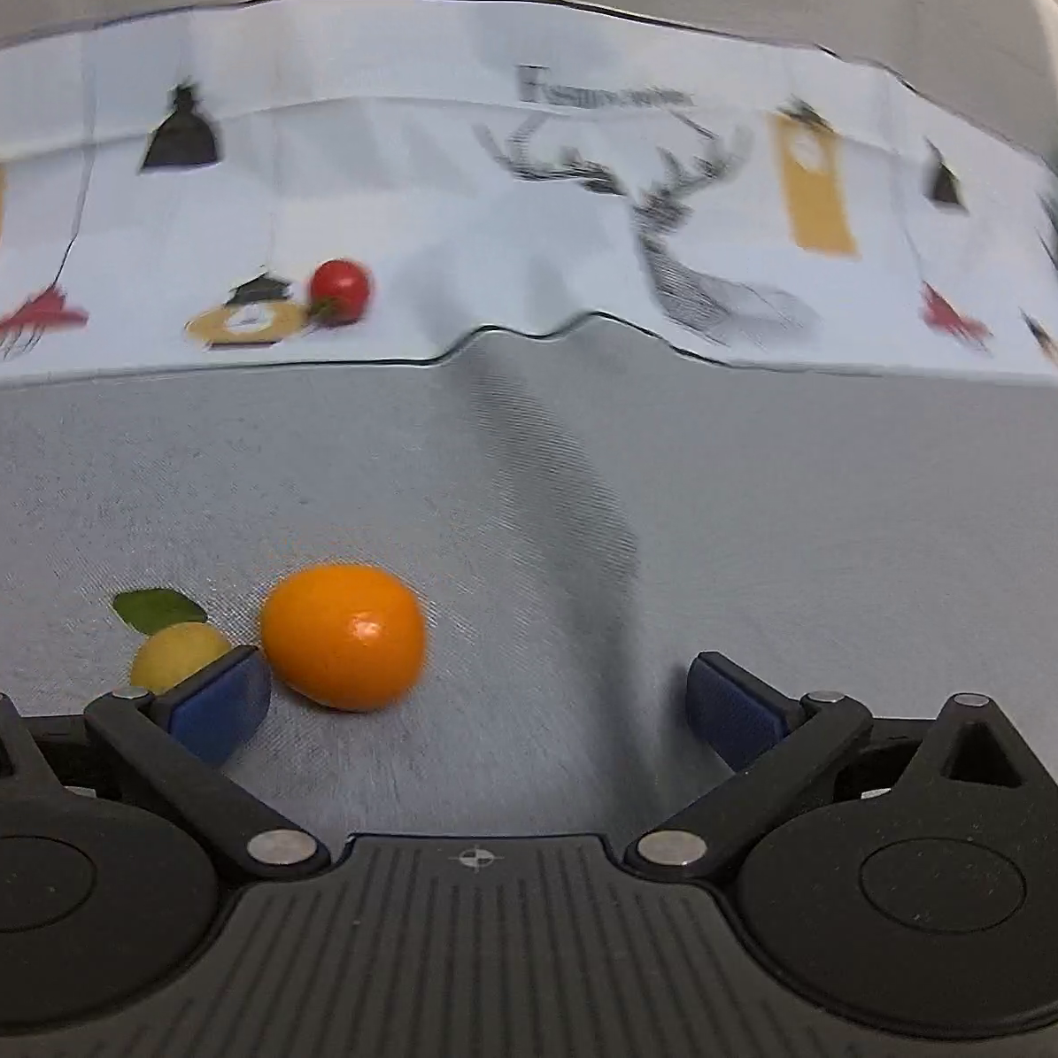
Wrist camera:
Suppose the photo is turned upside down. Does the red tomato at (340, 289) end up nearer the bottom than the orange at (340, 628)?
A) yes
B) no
A)
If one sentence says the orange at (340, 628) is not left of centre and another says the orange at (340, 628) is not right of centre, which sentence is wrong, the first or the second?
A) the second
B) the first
B)
